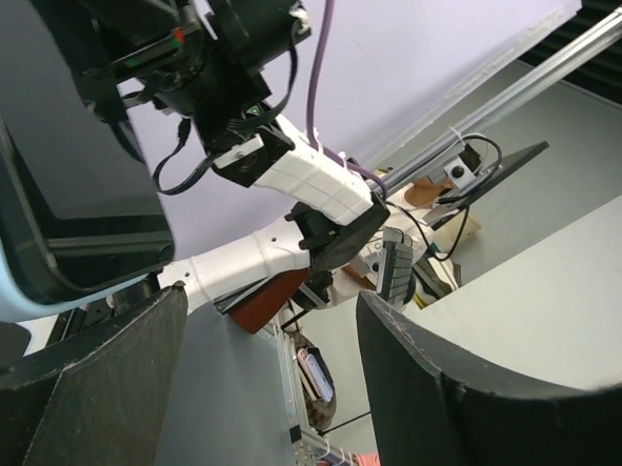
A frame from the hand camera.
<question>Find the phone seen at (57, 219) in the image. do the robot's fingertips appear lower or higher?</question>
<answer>lower</answer>
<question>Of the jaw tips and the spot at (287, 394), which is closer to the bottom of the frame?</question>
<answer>the spot at (287, 394)</answer>
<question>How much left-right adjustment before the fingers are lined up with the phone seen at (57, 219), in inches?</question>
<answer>1.9 inches left</answer>
